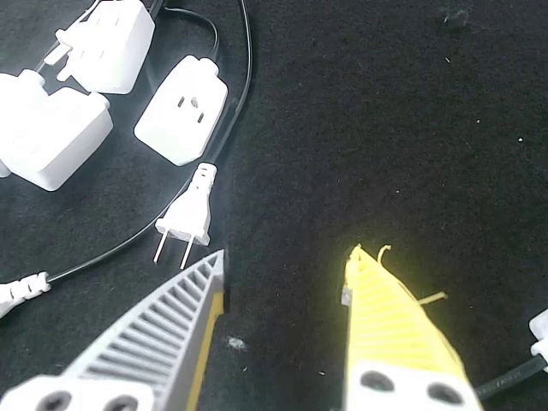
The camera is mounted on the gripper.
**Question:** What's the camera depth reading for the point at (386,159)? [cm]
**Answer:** 20.4 centimetres

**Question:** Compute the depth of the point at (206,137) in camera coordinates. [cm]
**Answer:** 19.0 centimetres

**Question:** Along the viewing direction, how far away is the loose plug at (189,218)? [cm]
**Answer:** 17.5 centimetres

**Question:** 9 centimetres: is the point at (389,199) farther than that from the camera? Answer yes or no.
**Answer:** yes

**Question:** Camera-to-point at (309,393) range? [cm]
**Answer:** 15.6 centimetres

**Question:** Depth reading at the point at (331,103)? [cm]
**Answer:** 22.0 centimetres

